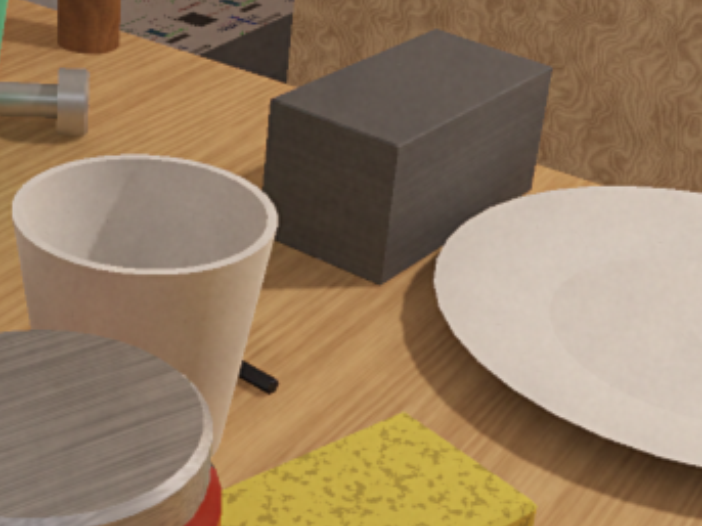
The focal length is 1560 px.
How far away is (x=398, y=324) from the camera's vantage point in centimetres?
59.2

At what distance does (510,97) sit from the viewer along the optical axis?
65.5 centimetres

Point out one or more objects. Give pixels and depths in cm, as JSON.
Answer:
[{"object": "cup", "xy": [148, 234], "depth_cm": 51.5}]

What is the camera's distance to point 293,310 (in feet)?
1.945

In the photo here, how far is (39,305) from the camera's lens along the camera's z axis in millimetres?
463
